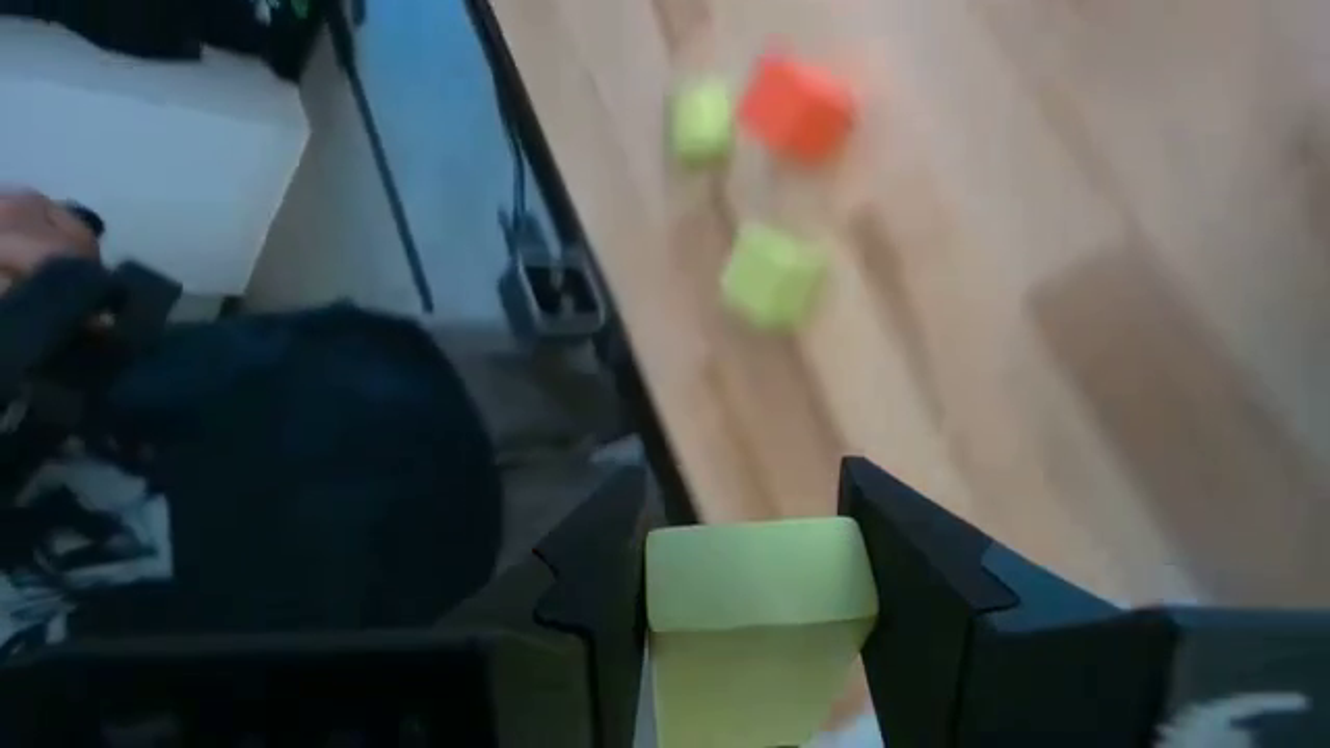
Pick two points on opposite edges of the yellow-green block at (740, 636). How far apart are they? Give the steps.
Real size ≈ 2.8 cm
Opposite edges: (649, 643), (871, 627)
Apparent size = √((871 - 649)² + (643 - 627)²) = 223 px
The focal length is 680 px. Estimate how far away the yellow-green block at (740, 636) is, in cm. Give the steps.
Distance = focal length × real size / apparent size = 680 × 2.8 / 223 = 8.5 cm
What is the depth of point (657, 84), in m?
0.35
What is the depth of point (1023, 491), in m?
0.24
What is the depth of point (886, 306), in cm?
27.4
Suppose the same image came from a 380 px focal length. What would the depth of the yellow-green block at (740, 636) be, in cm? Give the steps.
Distance = focal length × real size / apparent size = 380 × 2.8 / 223 = 4.8 cm
